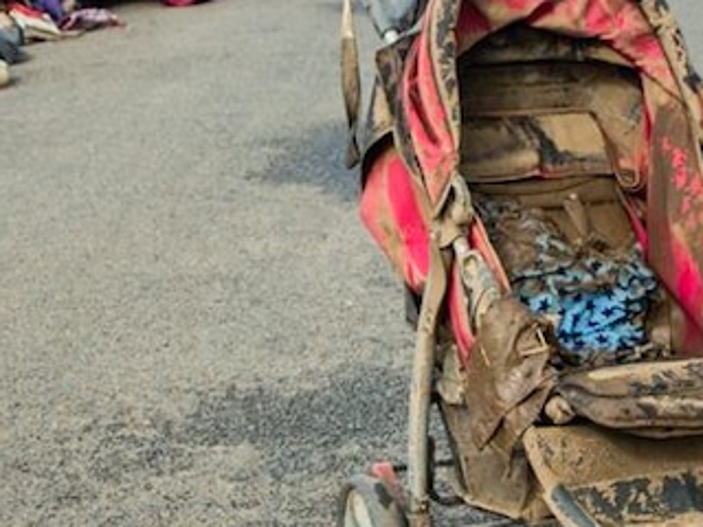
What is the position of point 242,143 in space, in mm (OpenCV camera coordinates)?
(-610, -677, 11278)

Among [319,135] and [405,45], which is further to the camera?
[319,135]

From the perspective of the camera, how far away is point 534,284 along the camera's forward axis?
5.56 metres

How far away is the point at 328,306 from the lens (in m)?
8.08

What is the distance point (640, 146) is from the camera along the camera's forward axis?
232 inches

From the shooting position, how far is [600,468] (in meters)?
4.71

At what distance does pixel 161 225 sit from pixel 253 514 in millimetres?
3668

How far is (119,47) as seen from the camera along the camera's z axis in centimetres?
1516

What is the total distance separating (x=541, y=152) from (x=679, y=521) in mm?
1552

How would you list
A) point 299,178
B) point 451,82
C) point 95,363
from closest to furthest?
point 451,82 < point 95,363 < point 299,178

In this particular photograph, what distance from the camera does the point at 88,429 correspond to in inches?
266

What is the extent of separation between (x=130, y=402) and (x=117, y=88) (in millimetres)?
6568

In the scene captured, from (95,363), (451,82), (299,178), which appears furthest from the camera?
(299,178)

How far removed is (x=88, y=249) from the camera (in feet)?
29.8

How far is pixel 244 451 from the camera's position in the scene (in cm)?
650

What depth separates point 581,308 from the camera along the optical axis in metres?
5.52

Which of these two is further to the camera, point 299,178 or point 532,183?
point 299,178

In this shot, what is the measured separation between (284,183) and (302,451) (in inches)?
155

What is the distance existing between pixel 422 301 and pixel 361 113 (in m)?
1.09

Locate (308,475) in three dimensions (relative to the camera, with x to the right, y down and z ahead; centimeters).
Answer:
(-13, 66, 628)

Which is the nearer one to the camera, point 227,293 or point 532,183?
point 532,183

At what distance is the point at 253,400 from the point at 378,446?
679mm

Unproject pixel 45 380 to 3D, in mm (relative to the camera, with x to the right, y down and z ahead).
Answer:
(-1090, 418, 7253)
